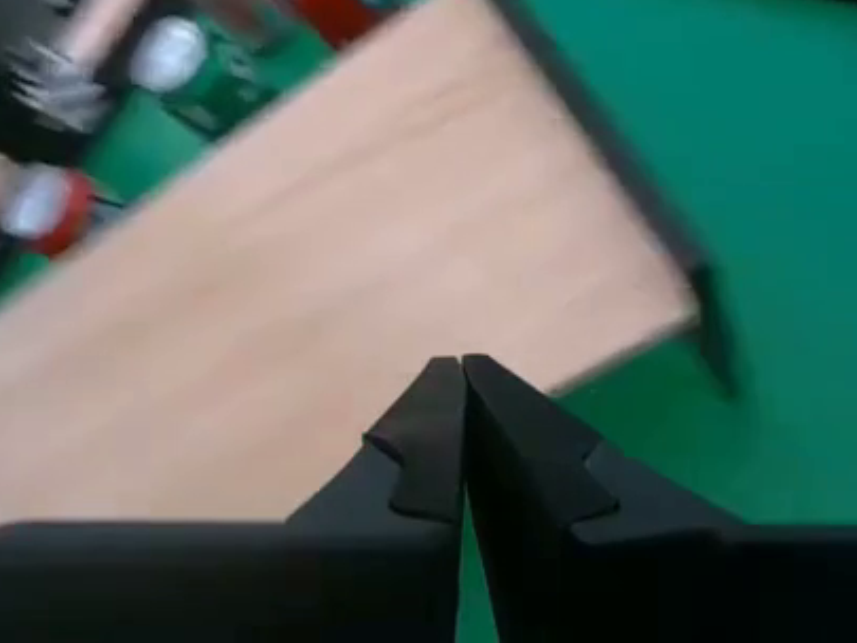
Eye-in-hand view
Is the green can at x=191, y=64 left or right of the robot hand?

Left

Compute the distance along the gripper's forward axis from the finger tips to the green can at x=191, y=64. Answer in m.

0.365 metres

In the wrist cam view, is the green can at x=191, y=64 up or down from where the gripper points, and by how much? Answer in m.

0.023 metres up

